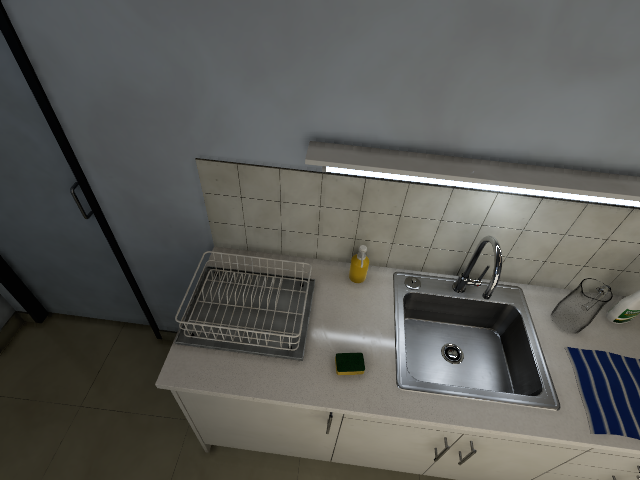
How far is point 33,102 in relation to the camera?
131.0 cm

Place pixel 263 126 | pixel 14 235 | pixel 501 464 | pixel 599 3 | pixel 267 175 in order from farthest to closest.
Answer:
pixel 14 235 > pixel 501 464 > pixel 267 175 > pixel 263 126 > pixel 599 3

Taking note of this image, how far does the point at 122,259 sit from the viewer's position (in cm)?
176.9

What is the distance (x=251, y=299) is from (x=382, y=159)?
0.672 metres

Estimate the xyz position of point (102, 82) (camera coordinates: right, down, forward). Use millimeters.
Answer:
(-670, -485, 1157)

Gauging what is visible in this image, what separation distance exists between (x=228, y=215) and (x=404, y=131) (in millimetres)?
746

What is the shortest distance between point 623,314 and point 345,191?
115.5 cm

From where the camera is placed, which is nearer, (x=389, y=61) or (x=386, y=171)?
(x=389, y=61)

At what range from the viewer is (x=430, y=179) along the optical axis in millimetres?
1177

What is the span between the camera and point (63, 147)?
1.337 meters

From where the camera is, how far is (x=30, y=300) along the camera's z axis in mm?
2222

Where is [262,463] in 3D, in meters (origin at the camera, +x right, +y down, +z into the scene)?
(-0.286, 1.113, 1.869)

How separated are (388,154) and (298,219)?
17.73 inches

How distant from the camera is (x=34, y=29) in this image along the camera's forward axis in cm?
106.5

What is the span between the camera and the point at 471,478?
66.60 inches

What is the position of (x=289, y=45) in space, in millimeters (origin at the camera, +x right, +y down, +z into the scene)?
(-83, -528, 1019)

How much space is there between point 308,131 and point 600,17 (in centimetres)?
78.9

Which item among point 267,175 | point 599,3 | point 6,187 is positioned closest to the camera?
point 599,3

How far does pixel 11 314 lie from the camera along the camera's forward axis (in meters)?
2.249

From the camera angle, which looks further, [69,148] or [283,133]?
[69,148]

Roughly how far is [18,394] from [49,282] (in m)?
0.612

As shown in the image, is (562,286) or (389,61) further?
(562,286)

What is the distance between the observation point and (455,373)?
1.471 m
